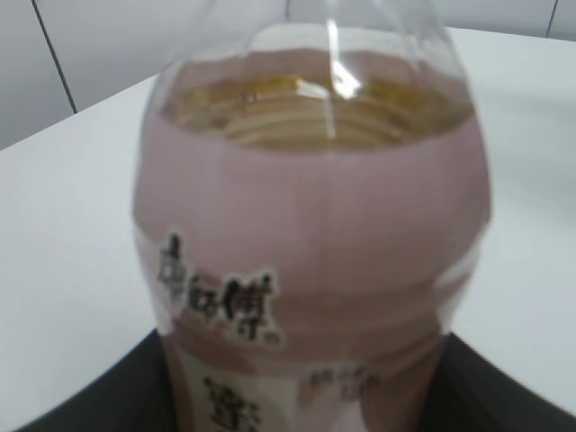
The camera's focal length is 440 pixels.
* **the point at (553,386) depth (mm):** 202
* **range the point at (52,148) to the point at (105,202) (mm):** 118
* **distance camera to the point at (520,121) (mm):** 391
